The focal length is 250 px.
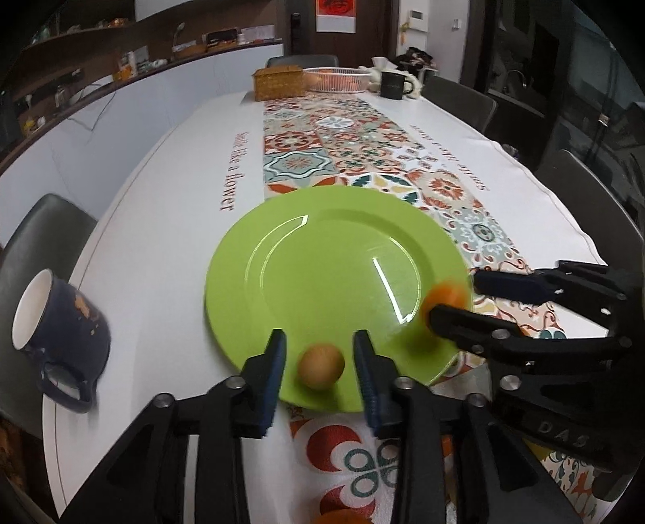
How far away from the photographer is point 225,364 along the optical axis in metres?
0.168

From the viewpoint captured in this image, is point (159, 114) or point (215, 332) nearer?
point (215, 332)

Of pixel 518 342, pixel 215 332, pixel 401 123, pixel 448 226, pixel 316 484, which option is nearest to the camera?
pixel 518 342

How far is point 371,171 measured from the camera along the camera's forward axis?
0.328 meters

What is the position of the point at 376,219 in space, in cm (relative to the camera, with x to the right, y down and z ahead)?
(5.8, -5.6, 24.5)

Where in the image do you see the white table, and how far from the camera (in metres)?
(161, 242), 0.249 metres

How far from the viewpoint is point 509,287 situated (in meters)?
0.115

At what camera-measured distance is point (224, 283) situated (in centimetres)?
18.9

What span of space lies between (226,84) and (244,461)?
6.500ft

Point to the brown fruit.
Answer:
[320, 367]

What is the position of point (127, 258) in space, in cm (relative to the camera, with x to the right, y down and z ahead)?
(-23.4, -1.9, 23.5)

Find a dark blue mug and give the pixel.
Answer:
(60,334)

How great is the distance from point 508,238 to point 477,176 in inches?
6.26

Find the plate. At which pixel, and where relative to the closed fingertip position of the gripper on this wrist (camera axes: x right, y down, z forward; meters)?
(322,274), offset (0.003, -0.035, 0.081)

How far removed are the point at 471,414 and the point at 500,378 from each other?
1.9 cm

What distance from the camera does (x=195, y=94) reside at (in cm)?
127.8

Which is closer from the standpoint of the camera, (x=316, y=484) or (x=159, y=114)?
(x=316, y=484)

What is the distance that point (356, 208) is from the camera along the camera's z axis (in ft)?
0.822

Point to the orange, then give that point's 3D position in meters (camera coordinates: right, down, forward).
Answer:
(445,298), at (0.074, 0.014, 0.132)

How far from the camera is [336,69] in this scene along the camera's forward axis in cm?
75.4

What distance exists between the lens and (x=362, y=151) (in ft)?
1.212

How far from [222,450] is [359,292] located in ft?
0.542
